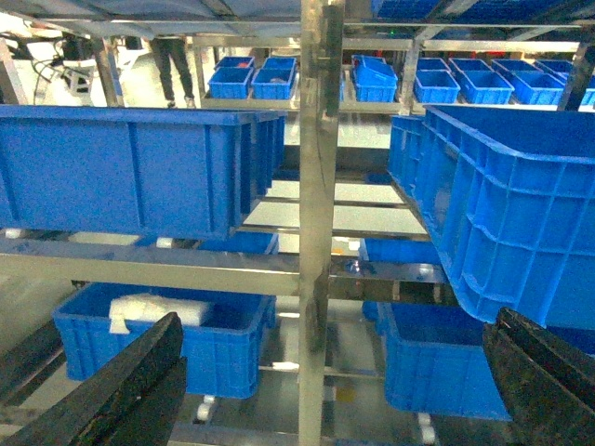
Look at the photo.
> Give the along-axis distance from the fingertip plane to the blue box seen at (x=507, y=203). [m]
It's 0.210 m.
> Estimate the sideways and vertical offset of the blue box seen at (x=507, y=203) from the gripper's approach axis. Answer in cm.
Move 16.2 cm right and 7.0 cm down.
